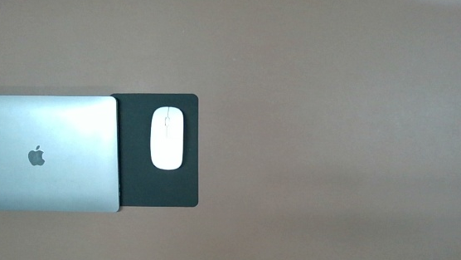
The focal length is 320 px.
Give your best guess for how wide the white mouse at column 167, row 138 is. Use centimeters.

6.0 centimeters.

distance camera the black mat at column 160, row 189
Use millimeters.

600 millimeters.

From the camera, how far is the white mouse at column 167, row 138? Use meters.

0.576 meters.

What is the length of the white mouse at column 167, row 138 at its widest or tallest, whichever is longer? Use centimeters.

11.3 centimeters.

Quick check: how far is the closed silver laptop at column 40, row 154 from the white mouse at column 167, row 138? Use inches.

9.3 inches.

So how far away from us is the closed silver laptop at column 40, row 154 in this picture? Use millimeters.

583 millimeters.

